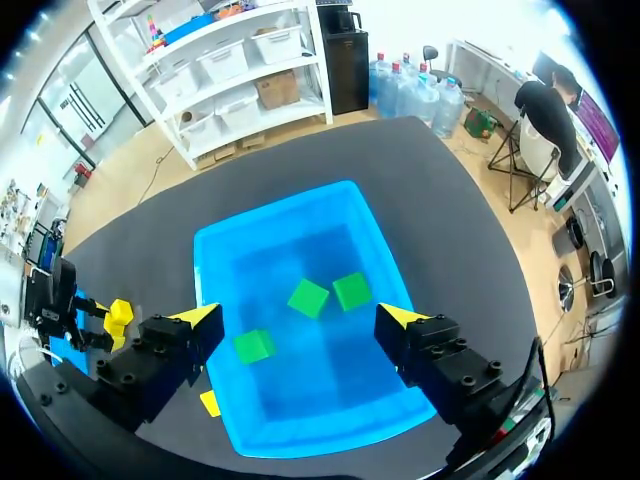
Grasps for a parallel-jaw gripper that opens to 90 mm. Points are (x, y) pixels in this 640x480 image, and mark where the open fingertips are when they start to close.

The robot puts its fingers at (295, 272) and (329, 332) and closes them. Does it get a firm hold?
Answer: Yes

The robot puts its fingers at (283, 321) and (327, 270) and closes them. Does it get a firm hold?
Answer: Yes

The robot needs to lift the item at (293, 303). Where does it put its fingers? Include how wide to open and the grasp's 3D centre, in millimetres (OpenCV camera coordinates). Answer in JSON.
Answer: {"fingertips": [[291, 289], [334, 313]], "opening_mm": 52, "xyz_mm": [4, 68, 209]}

